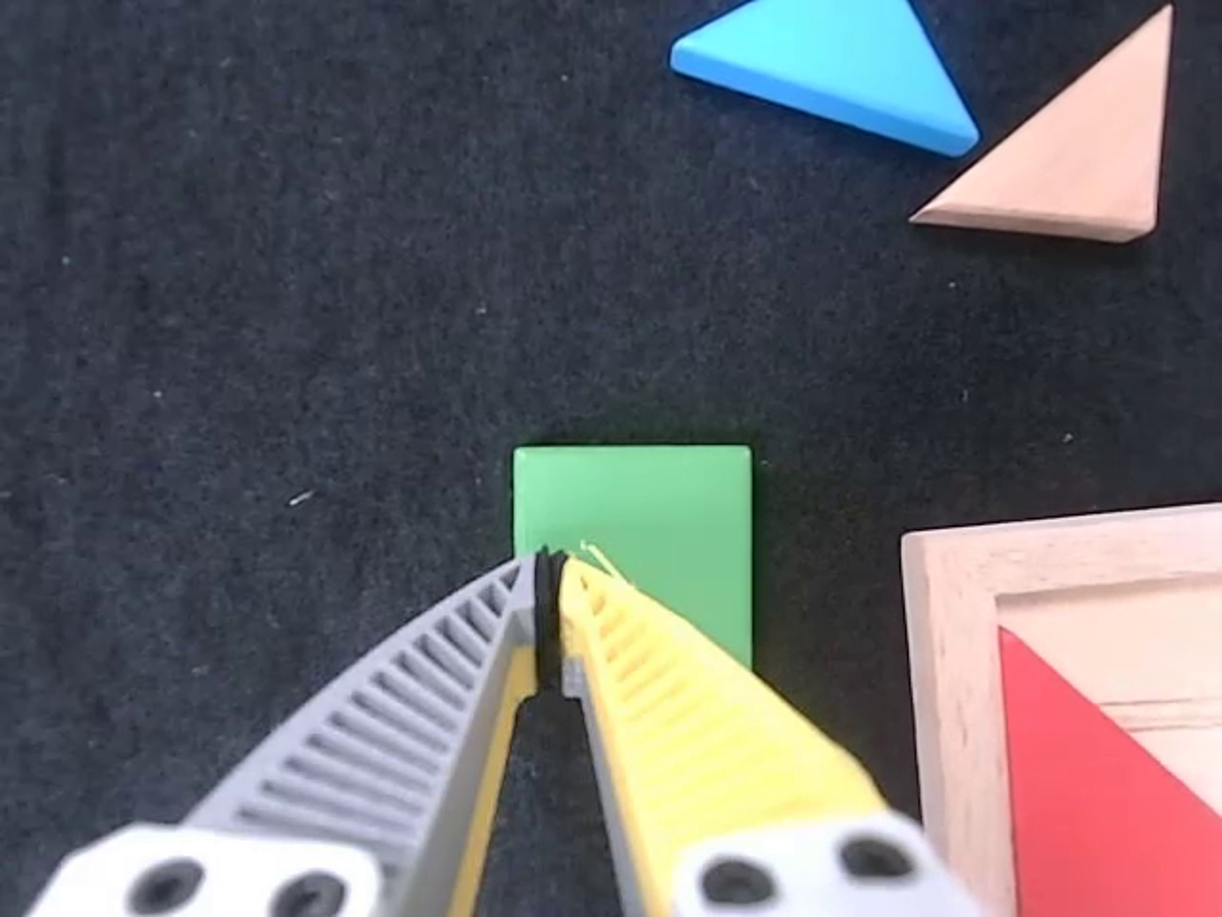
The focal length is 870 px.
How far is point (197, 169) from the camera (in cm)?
13.1
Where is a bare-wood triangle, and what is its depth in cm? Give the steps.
Pixel: (1075, 172)
Edge pixels: (1039, 111), (1141, 235)
Apparent size = √((1141 - 1039)² + (235 - 111)²) = 161 px
True size ≈ 2.4 cm
Distance from the camera = focal length × true size / apparent size = 870 × 2.4 / 161 = 13.0 cm
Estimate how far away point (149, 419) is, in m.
0.132
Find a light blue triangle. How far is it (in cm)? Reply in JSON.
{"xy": [854, 62], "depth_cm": 12.7}
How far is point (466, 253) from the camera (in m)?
0.133
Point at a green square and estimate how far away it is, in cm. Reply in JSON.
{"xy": [663, 511], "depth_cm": 12.7}
